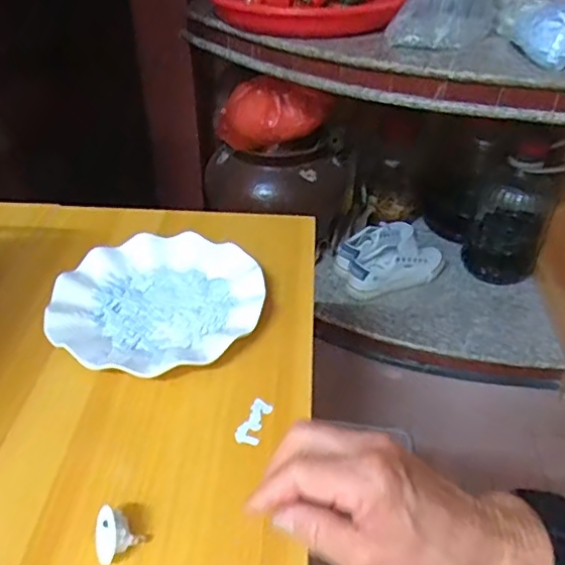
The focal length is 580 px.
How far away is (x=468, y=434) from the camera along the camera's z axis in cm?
106.6

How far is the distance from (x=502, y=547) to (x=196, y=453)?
0.697 ft

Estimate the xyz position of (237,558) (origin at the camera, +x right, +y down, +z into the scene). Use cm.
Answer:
(-2.7, 16.7, 34.9)

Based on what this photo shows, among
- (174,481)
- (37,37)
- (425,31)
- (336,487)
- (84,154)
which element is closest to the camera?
(336,487)

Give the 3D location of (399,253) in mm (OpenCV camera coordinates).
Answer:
(259, -64, 1285)

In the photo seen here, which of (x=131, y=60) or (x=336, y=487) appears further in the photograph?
(x=131, y=60)

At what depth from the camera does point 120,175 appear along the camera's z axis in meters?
1.47

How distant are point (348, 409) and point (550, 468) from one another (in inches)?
14.42

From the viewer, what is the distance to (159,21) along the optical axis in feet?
3.85

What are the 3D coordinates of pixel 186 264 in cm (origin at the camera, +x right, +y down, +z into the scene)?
(-9.5, -1.7, 57.0)

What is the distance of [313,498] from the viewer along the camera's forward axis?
0.31m

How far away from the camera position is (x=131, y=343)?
48.8 centimetres

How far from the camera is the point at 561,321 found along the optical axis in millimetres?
1192

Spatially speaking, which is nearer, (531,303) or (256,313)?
(256,313)

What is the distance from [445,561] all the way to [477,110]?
72.0 centimetres

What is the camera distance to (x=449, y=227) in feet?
4.78

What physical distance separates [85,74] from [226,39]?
415mm

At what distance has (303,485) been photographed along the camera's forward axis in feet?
1.00

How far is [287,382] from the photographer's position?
0.47 meters

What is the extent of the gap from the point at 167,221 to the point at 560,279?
3.147 ft

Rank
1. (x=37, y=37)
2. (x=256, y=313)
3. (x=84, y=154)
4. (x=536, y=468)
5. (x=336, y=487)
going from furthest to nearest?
(x=84, y=154) > (x=37, y=37) > (x=536, y=468) > (x=256, y=313) > (x=336, y=487)

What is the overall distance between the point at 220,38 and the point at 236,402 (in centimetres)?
83.1

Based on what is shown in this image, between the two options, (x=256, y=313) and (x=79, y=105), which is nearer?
(x=256, y=313)
